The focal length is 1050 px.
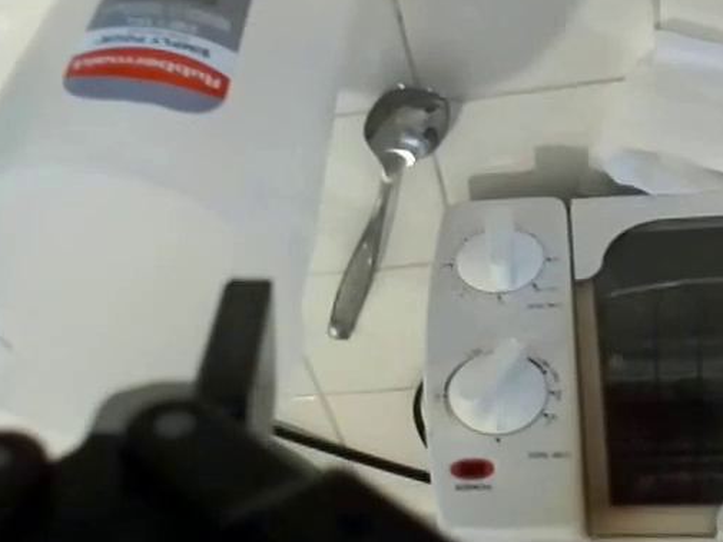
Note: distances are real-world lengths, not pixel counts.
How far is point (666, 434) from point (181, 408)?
0.493m

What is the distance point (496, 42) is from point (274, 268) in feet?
0.726

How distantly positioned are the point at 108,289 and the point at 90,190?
3.3cm

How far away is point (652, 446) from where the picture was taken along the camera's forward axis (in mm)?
573

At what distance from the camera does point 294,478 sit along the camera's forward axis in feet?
0.332

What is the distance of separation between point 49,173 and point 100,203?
0.054 feet

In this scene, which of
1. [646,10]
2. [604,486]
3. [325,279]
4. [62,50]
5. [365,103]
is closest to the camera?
[62,50]

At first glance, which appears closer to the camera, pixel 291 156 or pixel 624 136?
pixel 291 156

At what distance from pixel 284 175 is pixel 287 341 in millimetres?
52

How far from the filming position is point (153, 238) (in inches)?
11.30

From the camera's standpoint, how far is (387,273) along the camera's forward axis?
0.599 metres

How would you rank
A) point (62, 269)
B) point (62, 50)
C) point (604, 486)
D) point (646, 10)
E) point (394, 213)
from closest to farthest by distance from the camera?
point (62, 269)
point (62, 50)
point (604, 486)
point (646, 10)
point (394, 213)

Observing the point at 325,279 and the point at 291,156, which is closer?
the point at 291,156

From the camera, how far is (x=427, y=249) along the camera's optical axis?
0.582 m

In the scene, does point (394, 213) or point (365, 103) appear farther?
point (394, 213)

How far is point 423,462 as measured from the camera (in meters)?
0.732

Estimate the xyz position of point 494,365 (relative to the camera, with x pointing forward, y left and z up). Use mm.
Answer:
(429, -54, -38)

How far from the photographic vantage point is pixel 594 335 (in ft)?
1.499

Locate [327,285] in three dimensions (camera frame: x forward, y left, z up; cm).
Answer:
(61.1, 2.0, -0.8)

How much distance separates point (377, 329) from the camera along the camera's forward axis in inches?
25.01

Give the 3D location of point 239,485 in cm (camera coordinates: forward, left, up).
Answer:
(10.4, 1.2, -2.1)

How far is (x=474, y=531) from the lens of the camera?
40.1 centimetres
